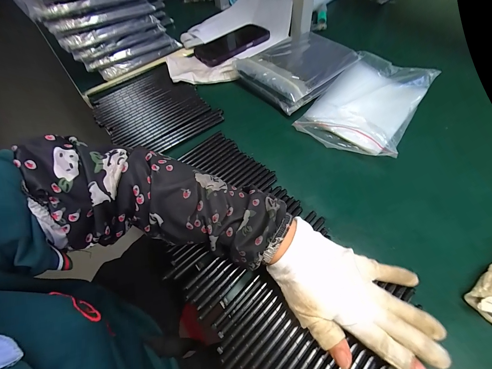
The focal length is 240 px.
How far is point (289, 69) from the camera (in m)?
0.429
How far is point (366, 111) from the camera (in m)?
0.379
